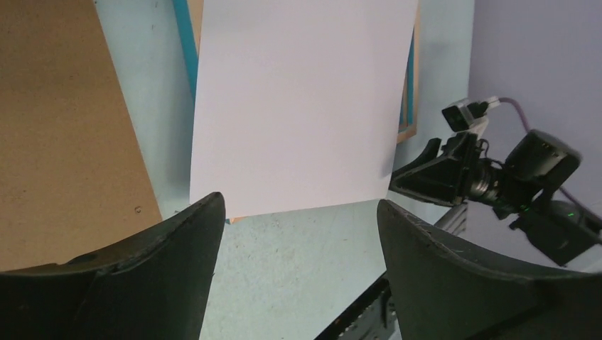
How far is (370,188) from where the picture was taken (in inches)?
15.64

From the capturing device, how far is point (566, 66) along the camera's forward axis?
573 mm

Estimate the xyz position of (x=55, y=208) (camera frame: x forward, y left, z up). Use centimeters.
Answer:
(17.9, 14.5, -2.3)

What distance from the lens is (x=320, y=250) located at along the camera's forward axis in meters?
0.376

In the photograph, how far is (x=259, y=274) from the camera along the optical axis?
31.0 centimetres

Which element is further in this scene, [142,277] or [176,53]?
[176,53]

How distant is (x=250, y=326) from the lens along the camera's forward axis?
0.314 meters

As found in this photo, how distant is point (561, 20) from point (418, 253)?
0.710m

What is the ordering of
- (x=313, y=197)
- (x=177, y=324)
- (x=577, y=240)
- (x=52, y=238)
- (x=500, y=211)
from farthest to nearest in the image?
(x=500, y=211) > (x=577, y=240) > (x=313, y=197) > (x=52, y=238) > (x=177, y=324)

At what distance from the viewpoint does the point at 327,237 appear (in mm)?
381

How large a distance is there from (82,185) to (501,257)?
0.709 feet

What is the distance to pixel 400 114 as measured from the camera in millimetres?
451

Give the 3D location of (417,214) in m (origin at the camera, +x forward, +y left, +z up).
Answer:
(0.572, -0.220, -0.083)

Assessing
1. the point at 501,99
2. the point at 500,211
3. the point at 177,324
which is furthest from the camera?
the point at 501,99

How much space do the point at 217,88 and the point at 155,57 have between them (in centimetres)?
4.5

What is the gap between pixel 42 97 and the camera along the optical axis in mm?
167

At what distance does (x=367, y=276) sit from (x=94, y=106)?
421mm

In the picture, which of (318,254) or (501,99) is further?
(501,99)

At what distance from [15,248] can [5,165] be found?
0.155 feet

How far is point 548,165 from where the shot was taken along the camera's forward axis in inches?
14.16

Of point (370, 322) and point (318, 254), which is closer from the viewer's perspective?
point (318, 254)

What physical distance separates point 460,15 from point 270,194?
0.524 m

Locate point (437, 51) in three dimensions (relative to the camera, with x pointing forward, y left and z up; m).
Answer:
(0.516, -0.232, 0.202)
